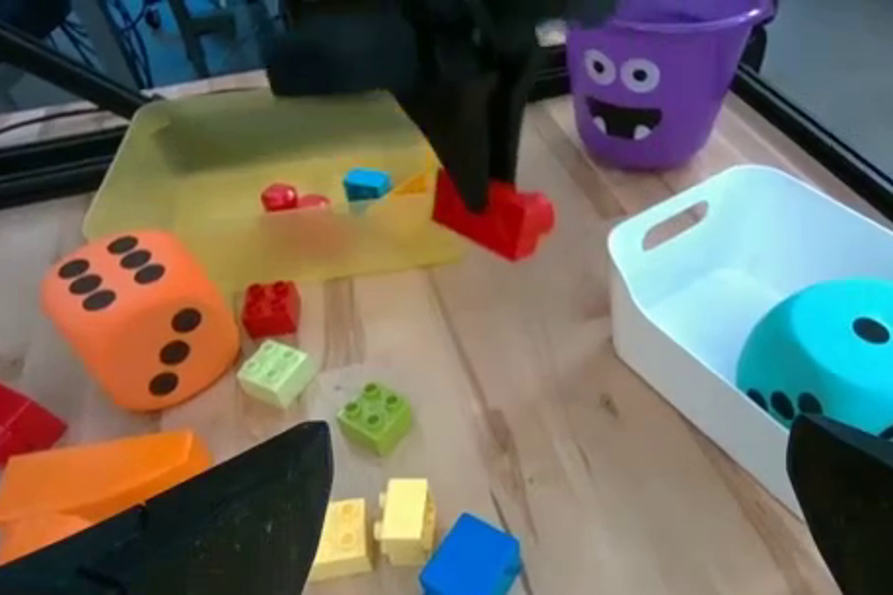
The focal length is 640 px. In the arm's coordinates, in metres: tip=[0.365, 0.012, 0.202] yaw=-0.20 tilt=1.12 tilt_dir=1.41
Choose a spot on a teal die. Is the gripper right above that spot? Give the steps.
Teal die: at (860, 360)
Spot straight below the gripper: below the image
Gap right in the image ≈ 0.134 m
Gap up in the image ≈ 0.130 m
Image right, in the arm's axes = (cos(yaw), sin(yaw)) = (cos(-0.20), sin(-0.20)) = (0.980, -0.199)
Image up, in the arm's axes = (-sin(yaw), cos(yaw)) = (0.199, 0.980)
Move = gap right * image right + gap up * image up = 0.134 * (0.980, -0.199) + 0.130 * (0.199, 0.980) = (0.157, 0.101) m
Goal = tip + move = (0.365, 0.012) + (0.157, 0.101) = (0.522, 0.113) m
Length of the move = sqrt(0.157^2 + 0.101^2) = 0.187 m
Lined up (within 0.02 m)? 0.187 >= 0.02, so no
